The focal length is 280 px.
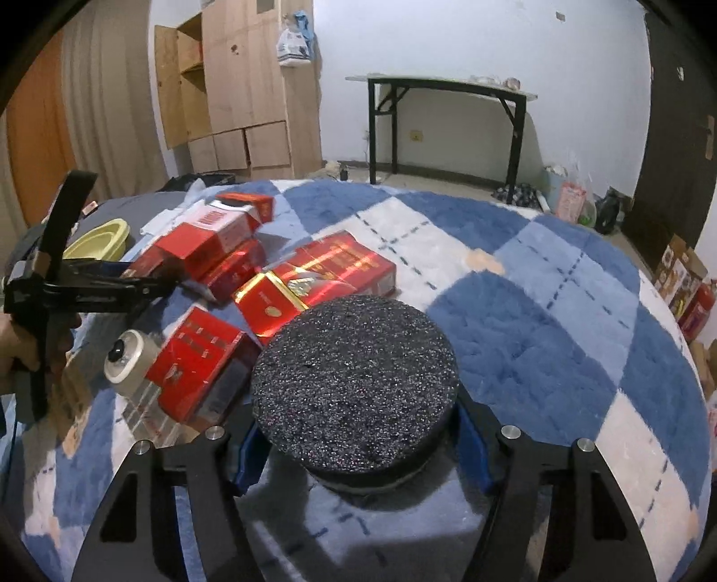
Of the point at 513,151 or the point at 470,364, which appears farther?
the point at 513,151

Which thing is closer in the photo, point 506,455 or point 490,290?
point 506,455

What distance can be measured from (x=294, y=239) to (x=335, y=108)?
187.8 centimetres

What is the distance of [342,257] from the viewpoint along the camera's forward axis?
171mm

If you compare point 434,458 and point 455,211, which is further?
point 455,211

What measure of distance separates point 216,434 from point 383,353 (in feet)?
0.199

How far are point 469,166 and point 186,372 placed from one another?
73.75 inches

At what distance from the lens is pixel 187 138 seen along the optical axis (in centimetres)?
160.8

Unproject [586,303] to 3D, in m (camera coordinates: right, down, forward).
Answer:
(0.151, -0.003, 0.142)

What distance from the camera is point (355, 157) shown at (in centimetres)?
178.1

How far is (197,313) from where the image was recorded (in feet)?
0.439

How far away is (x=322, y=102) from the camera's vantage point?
5.098 feet

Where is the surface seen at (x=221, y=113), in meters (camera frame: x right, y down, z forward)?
(-0.952, -1.343, 1.406)

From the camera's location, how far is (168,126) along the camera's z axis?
54.64 inches

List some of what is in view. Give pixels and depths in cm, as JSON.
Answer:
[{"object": "round black-topped tin", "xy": [353, 384], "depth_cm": 8.6}]

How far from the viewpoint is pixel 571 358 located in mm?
118

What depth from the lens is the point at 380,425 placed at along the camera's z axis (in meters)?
0.077

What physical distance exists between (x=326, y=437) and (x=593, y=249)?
0.258 meters
